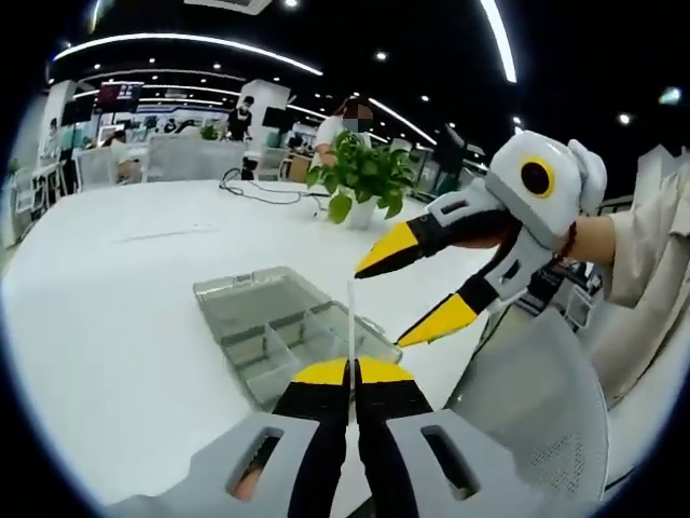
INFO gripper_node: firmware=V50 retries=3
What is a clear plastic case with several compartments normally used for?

It is normally used for storing and sorting small items.

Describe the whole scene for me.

A large white table holds an open, see-through compartment case, a leafy green potted plant and a dark cable. Two grippers with yellow tips reach over the table, one of them held by a person on the right. Behind the table is an office with a dark ceiling, bright strip lights, chairs and several people.

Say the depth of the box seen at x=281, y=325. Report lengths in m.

0.244

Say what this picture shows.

Yellow-tipped grippers are held over a white table with a clear divided plastic case on it, in a busy office.

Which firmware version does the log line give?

The log line gives firmware version V50.

